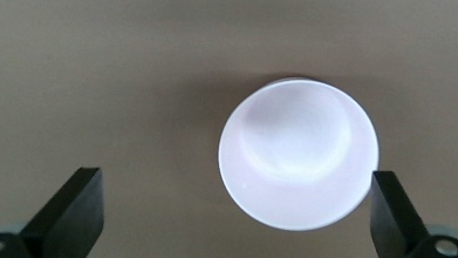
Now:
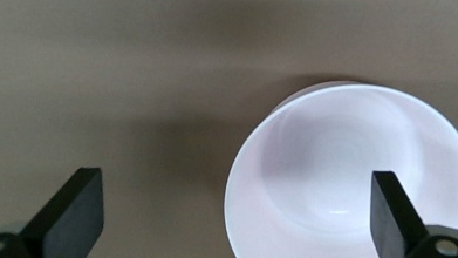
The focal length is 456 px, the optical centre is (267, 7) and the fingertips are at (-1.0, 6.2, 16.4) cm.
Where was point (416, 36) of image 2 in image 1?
[345, 48]
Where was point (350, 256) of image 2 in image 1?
[303, 194]
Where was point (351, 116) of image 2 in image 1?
[304, 101]
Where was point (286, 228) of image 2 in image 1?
[260, 175]
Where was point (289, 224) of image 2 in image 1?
[262, 173]
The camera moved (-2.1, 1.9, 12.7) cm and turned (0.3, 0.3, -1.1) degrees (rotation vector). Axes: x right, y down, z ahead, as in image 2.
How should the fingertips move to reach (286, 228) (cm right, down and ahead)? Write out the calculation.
Match in image 1: (260, 175)
Lens distortion: small
Without the rotation = (260, 175) rotated by (-0.3, -0.3, 1.1) degrees = (254, 178)
Parallax in y = 178 - 228 = -50 px
Pixels from centre = 178 - 7 = 171 px
Depth = (focal length * move down - pixels from centre * move ahead) / parallax = (456 * 1.9 - 171 * 12.7) / (-50) = (866.4 - 2171.7) / (-50) = -1305.3 / (-50) = 26.1 cm
Right of the camera = (x - centre x) * depth / focal length = (286 - 267) * 26.1 / 456 = 1.1 cm
Down from the camera = (y - centre y) * depth / focal length = (228 - 7) * 26.1 / 456 = 12.6 cm
From the fingertips = (right, down, depth) - fingertips = (1.1, 12.6, 26.1) - (-1.0, 6.2, 16.4) = (2.1, 6.4, 9.7) cm
Between the fingers? no
